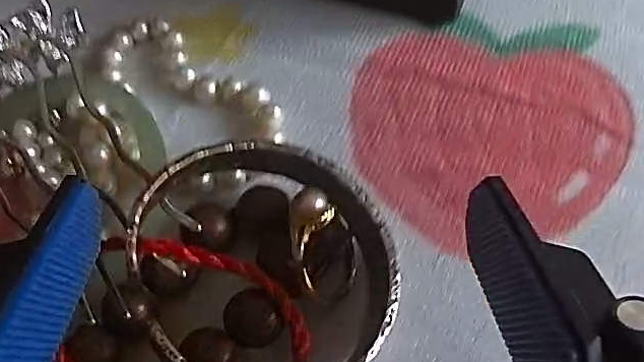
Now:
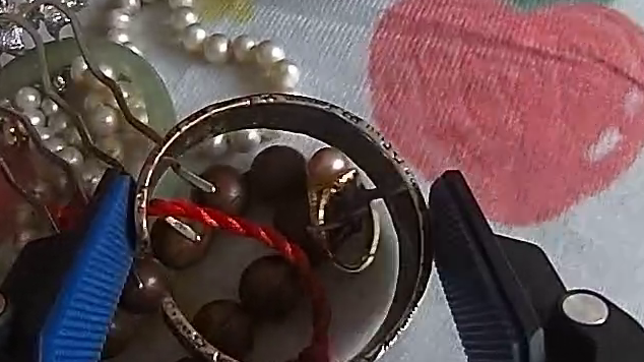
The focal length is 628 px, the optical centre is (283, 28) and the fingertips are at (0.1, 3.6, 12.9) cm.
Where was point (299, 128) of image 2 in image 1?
[281, 169]
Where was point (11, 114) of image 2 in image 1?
[9, 145]
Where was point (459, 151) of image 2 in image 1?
[433, 191]
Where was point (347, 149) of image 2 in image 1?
[327, 190]
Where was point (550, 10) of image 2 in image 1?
[524, 58]
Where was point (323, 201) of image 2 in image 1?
[304, 238]
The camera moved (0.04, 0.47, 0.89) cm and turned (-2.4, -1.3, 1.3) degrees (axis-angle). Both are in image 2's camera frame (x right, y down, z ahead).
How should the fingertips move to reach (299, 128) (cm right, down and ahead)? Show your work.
Match in image 1: (281, 169)
Lens distortion: too large to triangulate
Estimated depth ~ 13.1 cm
Right of the camera = (x - centre x) * depth / focal length = (299 - 283) * 13.1 / 628 = 0.3 cm
Down from the camera = (y - centre y) * depth / focal length = (128 - 28) * 13.1 / 628 = 2.1 cm
From the fingertips = (right, down, depth) - fingertips = (0.3, 2.1, 13.1) - (0.1, 3.6, 12.9) = (0.2, -1.5, 0.2) cm
Would closing now pinch that exact spot? maybe
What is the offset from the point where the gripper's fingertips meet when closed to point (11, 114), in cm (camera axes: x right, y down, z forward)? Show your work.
Match in image 1: (9, 145)
Lens distortion: too large to triangulate
Estimated depth ~ 15.8 cm
Right of the camera ~ -7.4 cm
Down from the camera ~ 2.3 cm
From the fingertips = (right, down, depth) - fingertips = (-7.4, 2.3, 15.8) - (0.1, 3.6, 12.9) = (-7.5, -1.3, 2.9) cm
Would closing now pinch that exact spot? no
